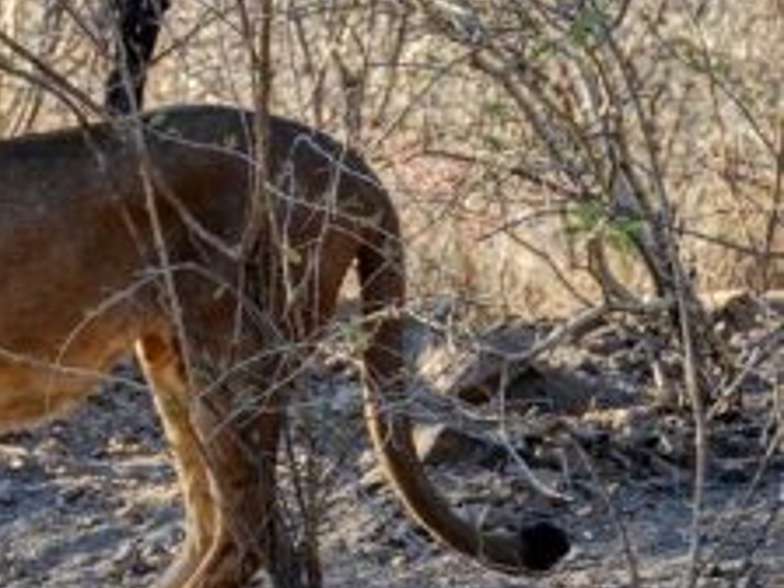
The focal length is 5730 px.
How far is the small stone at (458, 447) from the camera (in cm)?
1626.3
